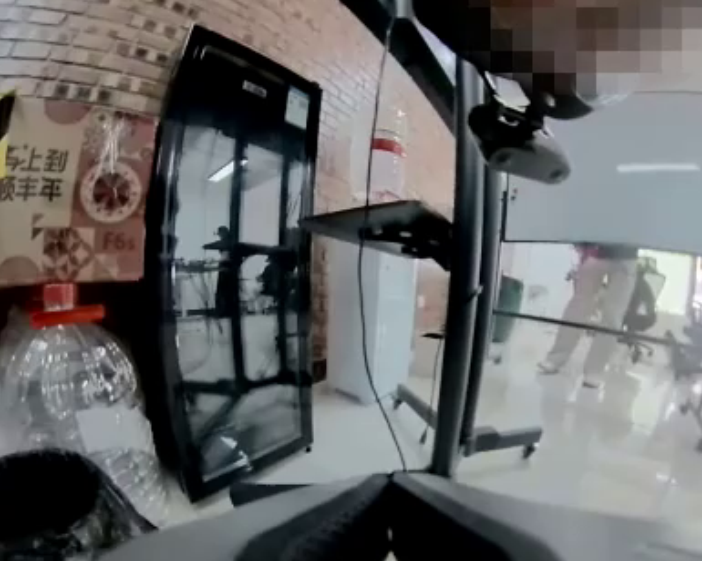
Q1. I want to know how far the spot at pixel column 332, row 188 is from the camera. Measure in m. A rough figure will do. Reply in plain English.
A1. The range from the camera to the spot at pixel column 332, row 188 is 1.26 metres.

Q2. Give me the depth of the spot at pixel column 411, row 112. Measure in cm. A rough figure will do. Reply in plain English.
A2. Measured from the camera, the spot at pixel column 411, row 112 is 176 centimetres away.

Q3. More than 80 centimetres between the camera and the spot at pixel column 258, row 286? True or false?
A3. False

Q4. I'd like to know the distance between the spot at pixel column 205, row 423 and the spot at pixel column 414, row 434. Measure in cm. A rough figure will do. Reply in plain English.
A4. The 3D distance between the spot at pixel column 205, row 423 and the spot at pixel column 414, row 434 comes to 62 centimetres.

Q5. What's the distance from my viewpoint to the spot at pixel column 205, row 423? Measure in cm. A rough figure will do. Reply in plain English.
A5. The spot at pixel column 205, row 423 sits 46 centimetres from the camera.

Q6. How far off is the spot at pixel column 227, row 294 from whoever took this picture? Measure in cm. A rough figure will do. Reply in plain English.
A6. The distance from the camera to the spot at pixel column 227, row 294 is 52 centimetres.

